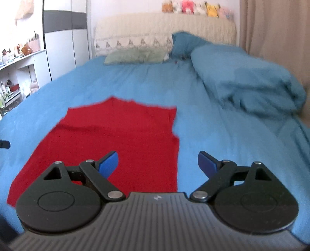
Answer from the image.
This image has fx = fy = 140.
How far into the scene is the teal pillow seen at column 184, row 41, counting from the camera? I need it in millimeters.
Somewhere near 1357 millimeters.
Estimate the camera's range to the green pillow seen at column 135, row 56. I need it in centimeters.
It's 126.5 centimeters away.
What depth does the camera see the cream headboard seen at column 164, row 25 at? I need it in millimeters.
I'd say 1404 millimeters.
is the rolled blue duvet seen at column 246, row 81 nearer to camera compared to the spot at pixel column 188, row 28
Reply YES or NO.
YES
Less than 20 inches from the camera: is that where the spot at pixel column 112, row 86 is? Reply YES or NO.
NO
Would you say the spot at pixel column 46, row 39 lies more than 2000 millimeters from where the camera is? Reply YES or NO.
NO
